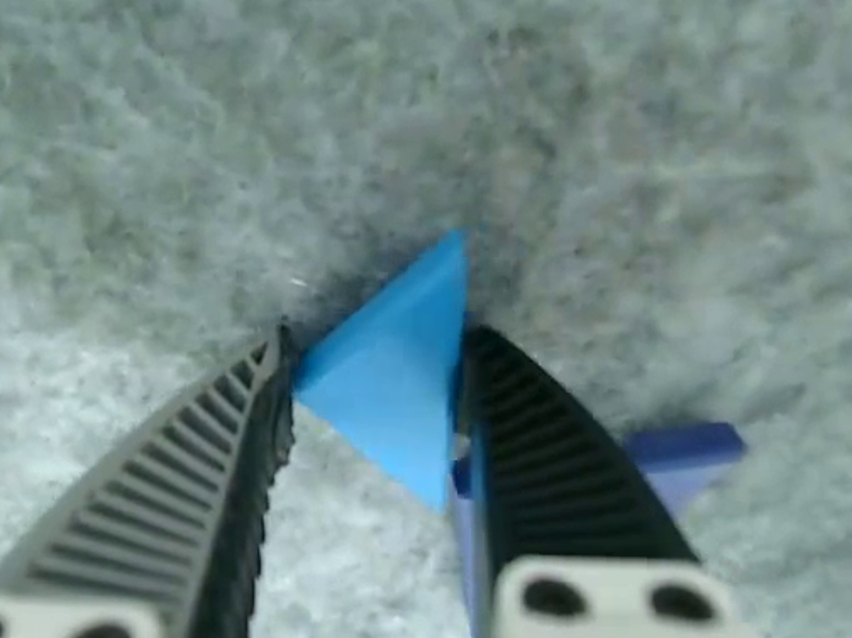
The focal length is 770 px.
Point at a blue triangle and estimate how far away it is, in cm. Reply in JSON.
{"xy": [378, 379], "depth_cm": 10.9}
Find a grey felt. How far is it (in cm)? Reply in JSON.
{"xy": [163, 97], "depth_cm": 9.4}
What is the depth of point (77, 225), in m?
0.102
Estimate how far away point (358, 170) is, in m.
0.101
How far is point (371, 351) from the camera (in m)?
0.106
